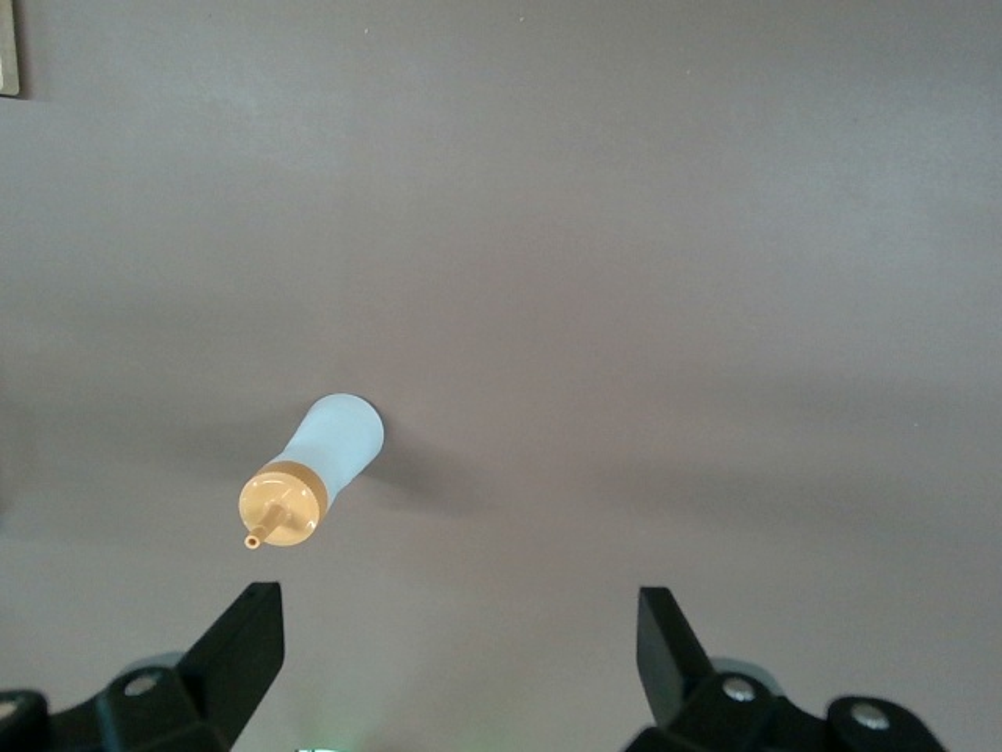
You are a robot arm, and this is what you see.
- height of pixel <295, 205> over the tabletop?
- It's 0.0 inches up.
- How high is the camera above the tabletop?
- It's 19.8 inches up.
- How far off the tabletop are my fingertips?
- The drop is 14.2 inches.
